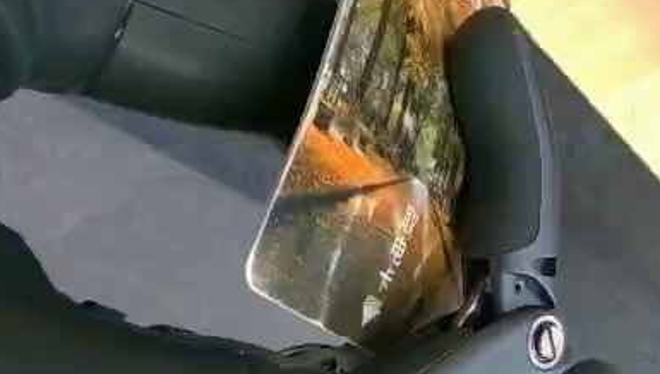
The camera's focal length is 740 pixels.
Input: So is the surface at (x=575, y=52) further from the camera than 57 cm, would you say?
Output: nope
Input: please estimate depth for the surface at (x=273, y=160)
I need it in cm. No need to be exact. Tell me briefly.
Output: The surface at (x=273, y=160) lies at roughly 163 cm from the camera.
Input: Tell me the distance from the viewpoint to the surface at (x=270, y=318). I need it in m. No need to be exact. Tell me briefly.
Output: In this image, the depth of the surface at (x=270, y=318) is roughly 2.27 m.
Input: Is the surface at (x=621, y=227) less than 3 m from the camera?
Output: yep
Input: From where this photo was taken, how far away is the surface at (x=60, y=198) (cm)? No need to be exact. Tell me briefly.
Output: In this image, the depth of the surface at (x=60, y=198) is roughly 182 cm.
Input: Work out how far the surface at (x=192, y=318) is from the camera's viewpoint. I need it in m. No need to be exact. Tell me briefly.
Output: The surface at (x=192, y=318) has a depth from the camera of 2.30 m.
